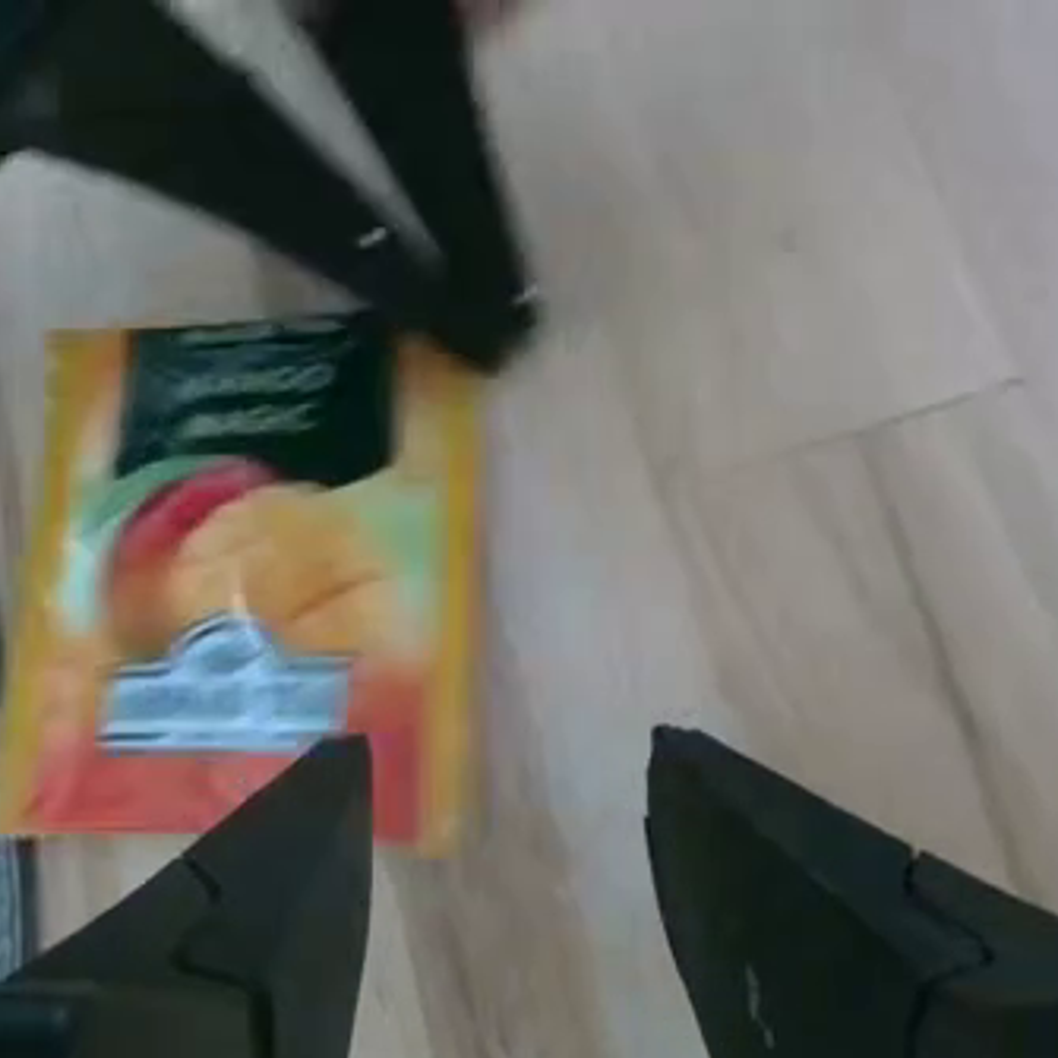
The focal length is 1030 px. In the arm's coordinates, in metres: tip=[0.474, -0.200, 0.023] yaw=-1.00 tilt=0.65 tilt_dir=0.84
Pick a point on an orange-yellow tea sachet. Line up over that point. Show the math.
Orange-yellow tea sachet: at (247, 598)
Spot straight below the gripper: (520, 772)
Gap right in the picture ≈ -0.036 m
Gap up in the picture ≈ 0.025 m
Picture right, in the arm's axes = (cos(yaw), sin(yaw)) = (cos(-1.00), sin(-1.00)) = (0.540, -0.841)
Picture up, in the arm's axes = (-sin(yaw), cos(yaw)) = (0.841, 0.540)
Move = gap right × picture right + gap up × picture up = -0.036 × (0.540, -0.841) + 0.025 × (0.841, 0.540) = (0.002, 0.044) m
Target = tip + move = (0.474, -0.200) + (0.002, 0.044) = (0.476, -0.156) m
Length of the move = √(0.002² + 0.044²) = 0.044 m
Lined up before the move (within 0.02 m)? 0.044 ≥ 0.02, so no
